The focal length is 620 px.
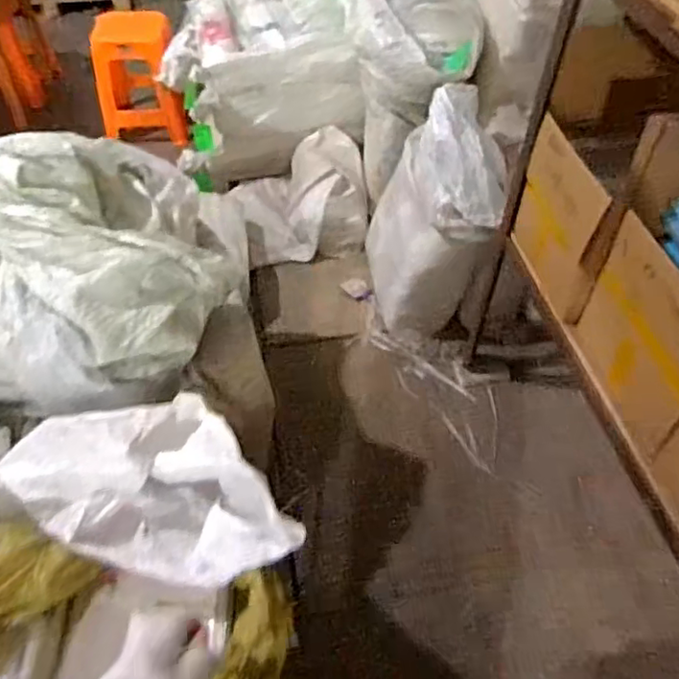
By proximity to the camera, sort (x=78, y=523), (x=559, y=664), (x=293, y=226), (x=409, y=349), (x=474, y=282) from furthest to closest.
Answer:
(x=293, y=226) → (x=409, y=349) → (x=474, y=282) → (x=559, y=664) → (x=78, y=523)

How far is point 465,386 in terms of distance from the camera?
178.0 centimetres

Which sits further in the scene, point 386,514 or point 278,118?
point 278,118

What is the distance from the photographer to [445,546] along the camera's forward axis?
1448 mm

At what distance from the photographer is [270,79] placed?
2.106 metres

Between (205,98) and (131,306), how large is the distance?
4.071 ft

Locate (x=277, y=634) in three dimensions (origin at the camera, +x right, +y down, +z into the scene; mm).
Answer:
(-89, 425, 888)

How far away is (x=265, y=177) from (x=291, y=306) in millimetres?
630

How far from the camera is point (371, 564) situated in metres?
1.433

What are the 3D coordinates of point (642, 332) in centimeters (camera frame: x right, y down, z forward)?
(49.1, -1.2, 99.9)

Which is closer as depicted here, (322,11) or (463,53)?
(463,53)

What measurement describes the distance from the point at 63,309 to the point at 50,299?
43 millimetres

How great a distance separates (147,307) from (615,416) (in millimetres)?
862

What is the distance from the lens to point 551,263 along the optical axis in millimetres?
1242

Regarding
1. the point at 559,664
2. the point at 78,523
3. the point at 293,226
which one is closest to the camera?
the point at 78,523

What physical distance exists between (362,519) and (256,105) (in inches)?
57.75

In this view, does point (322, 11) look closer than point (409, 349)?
No

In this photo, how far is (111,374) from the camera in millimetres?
1145

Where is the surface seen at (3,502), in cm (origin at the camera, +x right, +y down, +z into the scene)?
(-52.2, 25.2, 95.7)

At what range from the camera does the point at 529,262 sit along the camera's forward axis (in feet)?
4.424

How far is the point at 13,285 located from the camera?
3.907 feet

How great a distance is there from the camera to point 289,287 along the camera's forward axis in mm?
2005

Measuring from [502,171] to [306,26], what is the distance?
0.990m
